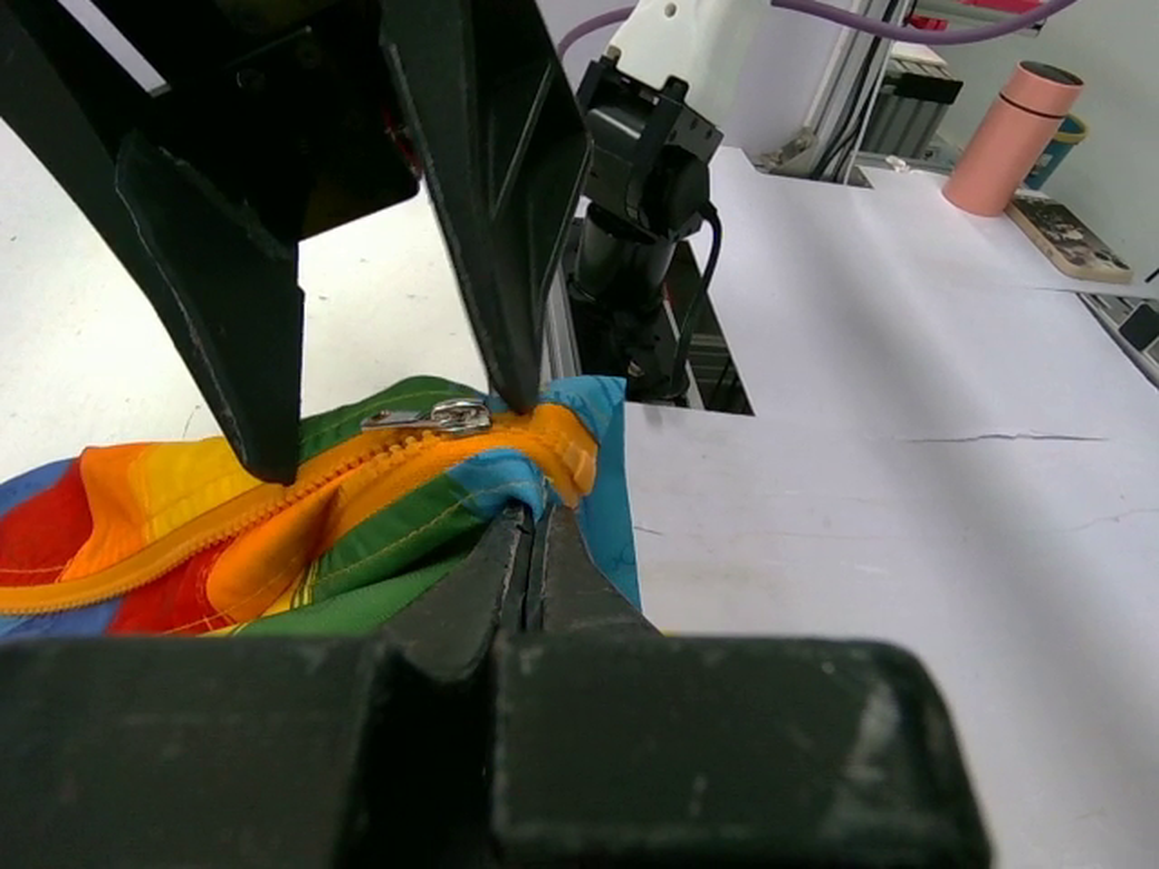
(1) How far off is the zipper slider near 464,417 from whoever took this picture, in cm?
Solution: 14.1 centimeters
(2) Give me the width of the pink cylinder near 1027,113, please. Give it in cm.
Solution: 6.1 centimeters
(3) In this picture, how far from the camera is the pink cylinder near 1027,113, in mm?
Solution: 671 millimeters
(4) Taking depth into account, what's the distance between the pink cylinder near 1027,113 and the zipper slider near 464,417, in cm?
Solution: 76.7 centimeters
